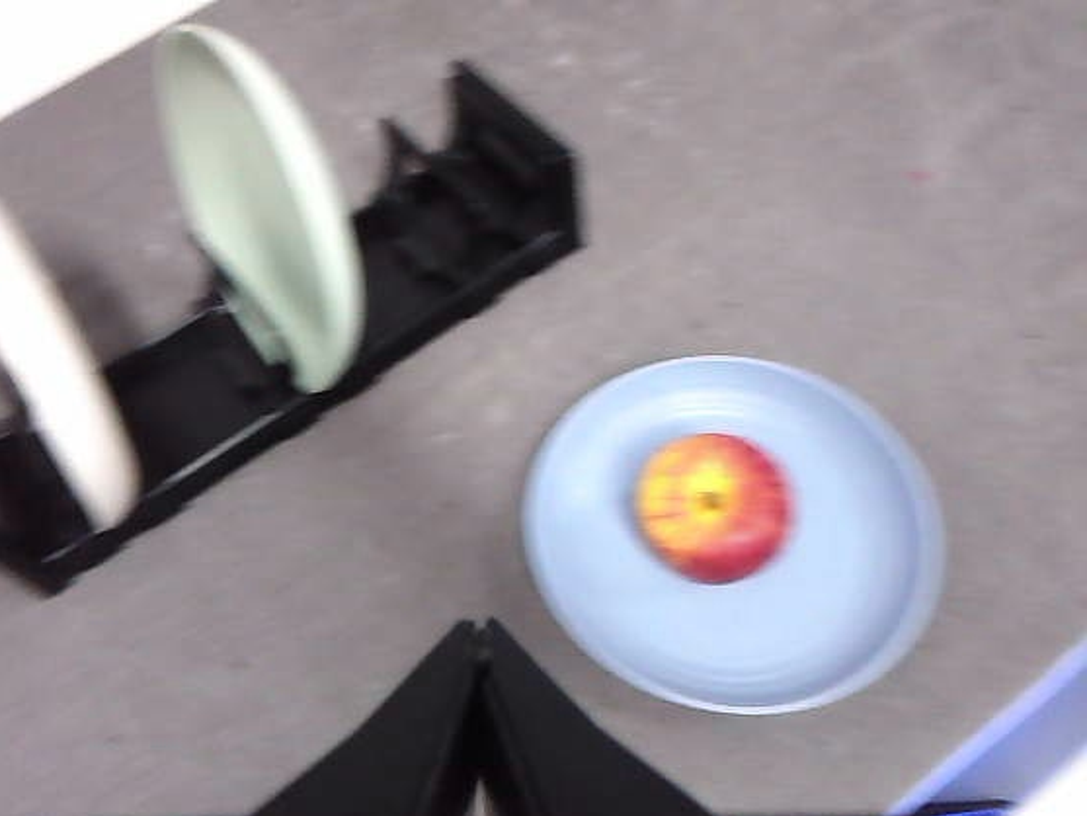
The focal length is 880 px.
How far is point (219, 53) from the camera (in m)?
0.419
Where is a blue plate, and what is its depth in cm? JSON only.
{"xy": [785, 639], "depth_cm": 43.8}
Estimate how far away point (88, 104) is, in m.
0.729
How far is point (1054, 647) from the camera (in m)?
0.425
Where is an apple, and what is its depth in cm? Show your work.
Position in the image: (711, 492)
Edge pixels: (658, 449), (767, 559)
Size in the image = sqrt((767 - 658)^2 + (559 - 449)^2) = 155 px
Physical size ≈ 7.3 cm
Distance = focal length * physical size / size in the image = 880 * 7.3 / 155 = 41.4 cm
